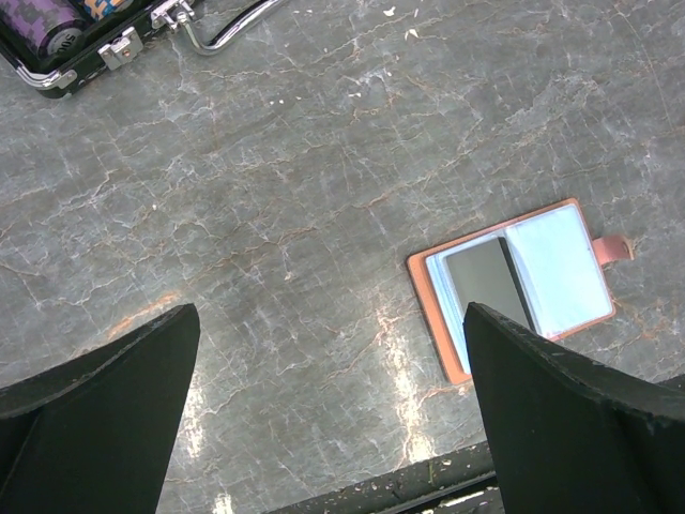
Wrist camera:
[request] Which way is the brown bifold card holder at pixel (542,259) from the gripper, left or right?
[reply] right
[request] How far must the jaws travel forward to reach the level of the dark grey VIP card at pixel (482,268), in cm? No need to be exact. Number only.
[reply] 14
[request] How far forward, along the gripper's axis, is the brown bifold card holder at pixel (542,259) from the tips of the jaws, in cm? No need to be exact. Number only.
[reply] 15
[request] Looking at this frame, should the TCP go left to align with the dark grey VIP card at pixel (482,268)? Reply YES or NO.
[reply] NO
